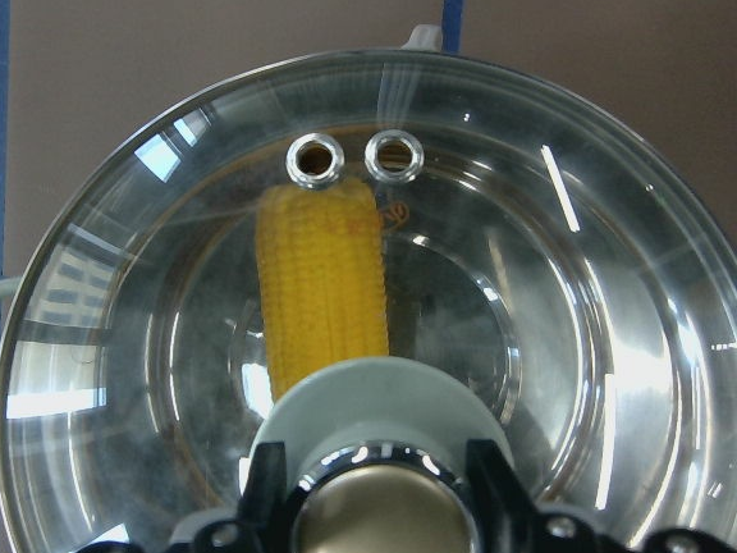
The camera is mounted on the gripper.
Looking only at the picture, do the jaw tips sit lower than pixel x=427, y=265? Yes.
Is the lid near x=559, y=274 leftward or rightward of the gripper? It's right for the lid near x=559, y=274.
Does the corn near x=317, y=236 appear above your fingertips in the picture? Yes.
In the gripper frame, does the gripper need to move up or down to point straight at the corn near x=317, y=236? It's up.
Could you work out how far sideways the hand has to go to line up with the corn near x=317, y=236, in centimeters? Something like 1.7cm left.
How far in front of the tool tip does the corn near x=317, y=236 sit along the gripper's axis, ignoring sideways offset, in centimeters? About 6.9cm.
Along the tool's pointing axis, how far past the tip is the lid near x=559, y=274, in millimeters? It's 85mm.
